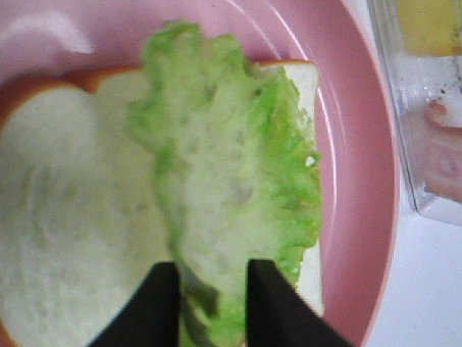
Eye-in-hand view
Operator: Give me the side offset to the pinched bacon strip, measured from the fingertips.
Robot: 0.127 meters right
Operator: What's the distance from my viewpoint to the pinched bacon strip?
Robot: approximately 0.263 meters
